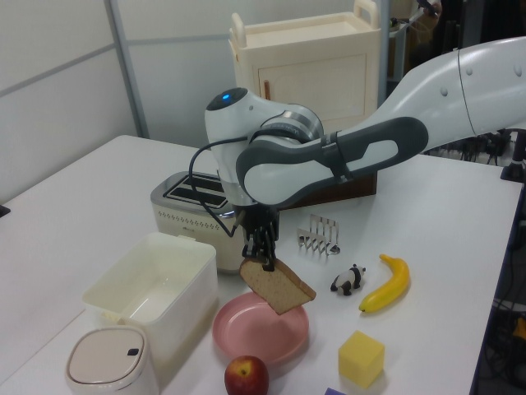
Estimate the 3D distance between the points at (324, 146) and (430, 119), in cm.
13.1
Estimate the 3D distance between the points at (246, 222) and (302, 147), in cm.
24.3
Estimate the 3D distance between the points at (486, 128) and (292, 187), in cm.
24.9
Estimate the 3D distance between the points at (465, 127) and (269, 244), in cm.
41.4
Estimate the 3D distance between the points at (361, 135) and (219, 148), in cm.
23.8
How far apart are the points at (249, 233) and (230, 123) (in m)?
0.22
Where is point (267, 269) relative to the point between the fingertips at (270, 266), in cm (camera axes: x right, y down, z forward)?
-0.7, 0.4, -2.0
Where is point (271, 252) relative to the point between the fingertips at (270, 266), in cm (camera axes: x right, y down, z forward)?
0.1, -2.9, -1.8
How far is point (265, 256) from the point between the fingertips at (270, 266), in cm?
6.3
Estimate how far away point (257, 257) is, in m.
0.88
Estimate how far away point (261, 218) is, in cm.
85.0
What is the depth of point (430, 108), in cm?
60.4
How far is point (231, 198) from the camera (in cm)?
82.8
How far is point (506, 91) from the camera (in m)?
0.57
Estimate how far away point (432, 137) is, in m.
0.62
